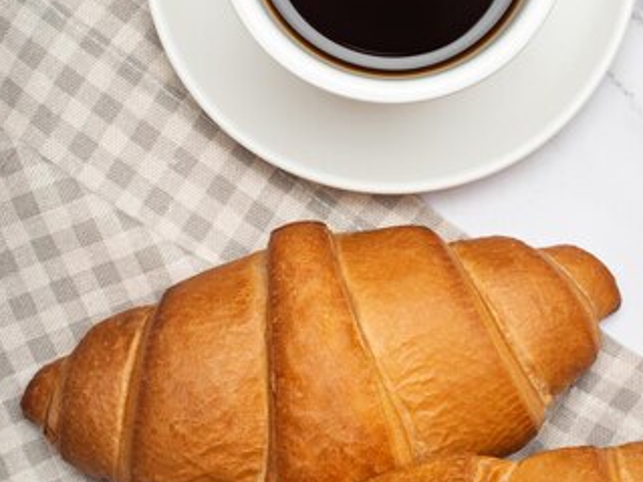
Prompt: Estimate how far from the lens the saucer rim located at (581, 89) is.
1) 0.618 m
2) 0.309 m
3) 0.077 m
4) 0.154 m
Response: 1

Prompt: What's the camera depth reading for the white saucer?
1) 0.188 m
2) 0.103 m
3) 0.342 m
4) 0.624 m
Response: 4

Prompt: Compute the depth of the golden baked croissant located at (321, 370) in camera coordinates.
1) 0.294 m
2) 0.572 m
3) 0.151 m
4) 0.078 m
Response: 2

